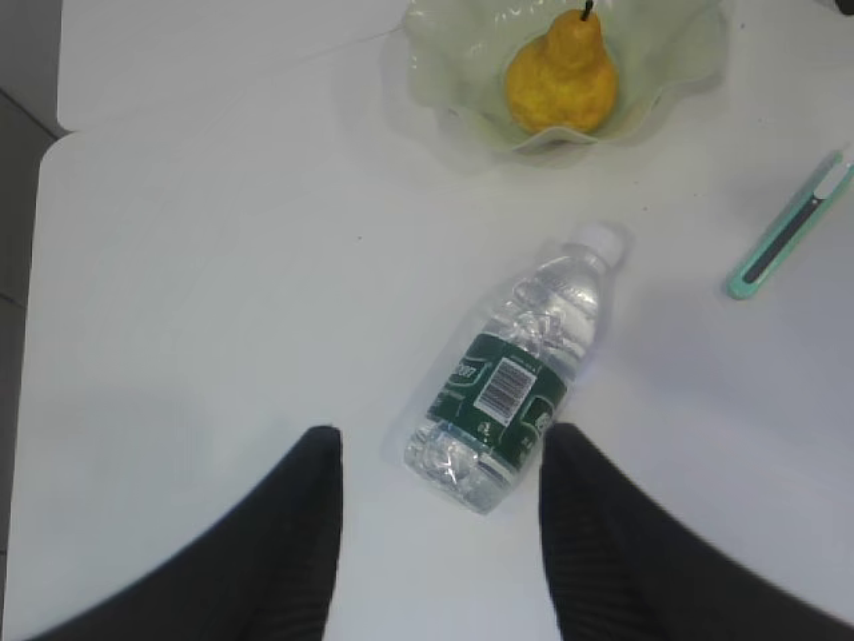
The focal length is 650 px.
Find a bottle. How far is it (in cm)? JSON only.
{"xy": [473, 444], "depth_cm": 33.7}
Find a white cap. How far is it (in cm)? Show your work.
Pixel: (601, 237)
Opposite edges: (580, 227), (622, 254)
Size in pixels = √((622 - 580)² + (254 - 227)²) = 50 px
Real size ≈ 2.9 cm
Distance from the camera = focal length · real size / size in pixels = 650 · 2.9 / 50 = 37.7 cm
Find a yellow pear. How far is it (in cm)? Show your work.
Pixel: (562, 79)
Opposite edges: (506, 96), (610, 60)
Size in pixels = √((610 - 506)² + (96 - 60)²) = 110 px
Real size ≈ 6.9 cm
Distance from the camera = focal length · real size / size in pixels = 650 · 6.9 / 110 = 40.8 cm
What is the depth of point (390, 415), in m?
0.413
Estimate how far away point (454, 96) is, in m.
0.473
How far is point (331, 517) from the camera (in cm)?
10.8
